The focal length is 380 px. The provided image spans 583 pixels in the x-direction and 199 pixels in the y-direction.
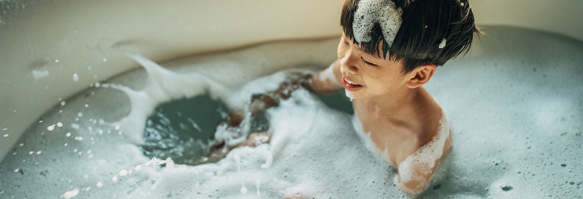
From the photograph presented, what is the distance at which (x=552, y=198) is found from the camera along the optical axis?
0.82m

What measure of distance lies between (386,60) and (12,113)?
2.78 feet

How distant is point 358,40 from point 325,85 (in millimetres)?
362

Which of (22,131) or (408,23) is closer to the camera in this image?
(408,23)

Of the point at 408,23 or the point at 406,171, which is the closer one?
the point at 408,23

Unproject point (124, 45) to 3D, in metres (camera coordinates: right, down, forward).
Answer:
(-0.45, -0.15, 1.01)

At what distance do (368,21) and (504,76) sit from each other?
67 cm

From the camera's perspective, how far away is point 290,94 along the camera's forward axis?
104 cm

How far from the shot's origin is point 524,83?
1054 mm

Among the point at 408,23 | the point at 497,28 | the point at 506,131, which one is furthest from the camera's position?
the point at 497,28

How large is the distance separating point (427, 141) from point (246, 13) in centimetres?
60

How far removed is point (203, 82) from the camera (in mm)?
1094

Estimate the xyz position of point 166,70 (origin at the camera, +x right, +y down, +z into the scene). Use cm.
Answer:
(-36, -8, 108)

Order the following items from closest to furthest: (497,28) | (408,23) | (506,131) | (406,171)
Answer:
1. (408,23)
2. (406,171)
3. (506,131)
4. (497,28)

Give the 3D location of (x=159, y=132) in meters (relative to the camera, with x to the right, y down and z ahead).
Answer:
(-0.35, 0.09, 0.99)

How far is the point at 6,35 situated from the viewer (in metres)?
0.85

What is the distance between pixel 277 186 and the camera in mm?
877

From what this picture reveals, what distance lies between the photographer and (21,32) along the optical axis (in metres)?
0.86

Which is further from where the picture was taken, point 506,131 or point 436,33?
point 506,131

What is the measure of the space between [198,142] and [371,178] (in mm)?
448

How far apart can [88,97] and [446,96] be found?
974mm

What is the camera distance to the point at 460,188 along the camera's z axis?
2.81ft

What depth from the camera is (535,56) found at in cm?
109
